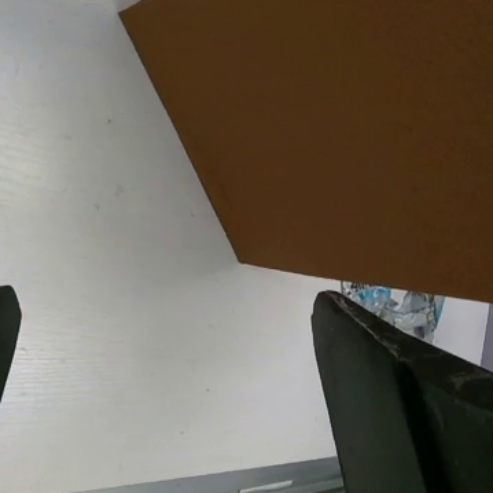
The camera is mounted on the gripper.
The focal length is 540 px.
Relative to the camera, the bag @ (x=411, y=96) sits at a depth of 0.26 m.
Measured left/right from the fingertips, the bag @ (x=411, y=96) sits 0.12 m right.
